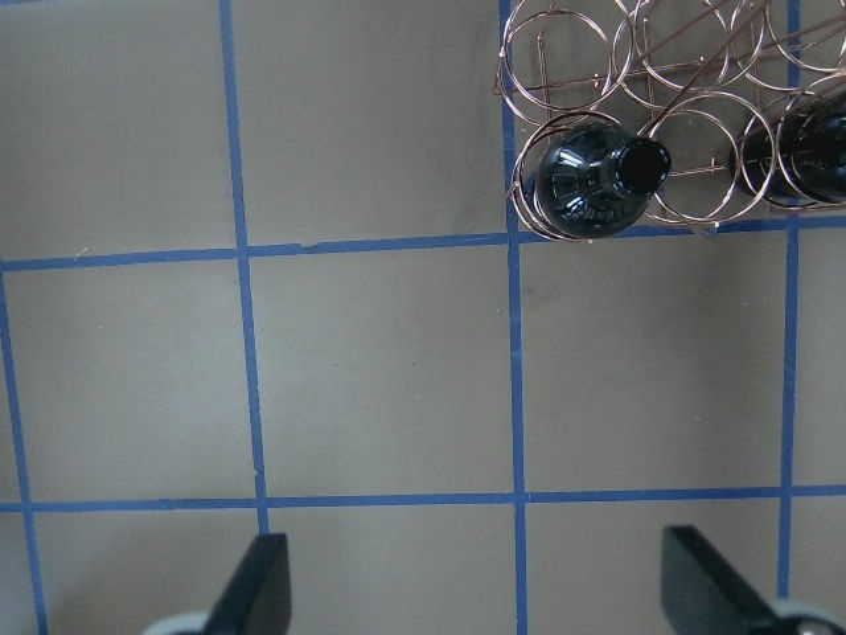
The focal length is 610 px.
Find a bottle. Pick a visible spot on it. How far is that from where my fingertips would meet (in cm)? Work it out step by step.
Where the fingertips would meet: pixel (472, 543), depth ~ 16.0 cm
Bottle: pixel (595, 181), depth ~ 34.8 cm
Forward = object depth - fingertip depth = 34.8 - 16.0 = 18.8 cm
Right of the fingertips ~ 8.3 cm
Down from the fingertips ~ -13.5 cm
Total distance = sqrt(forward**2 + right**2 + down**2) = sqrt(18.8**2 + 8.3**2 + (-13.5)**2) = 24.6 cm
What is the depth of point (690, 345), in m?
0.540
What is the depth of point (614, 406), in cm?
55.1
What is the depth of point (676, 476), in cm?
55.5
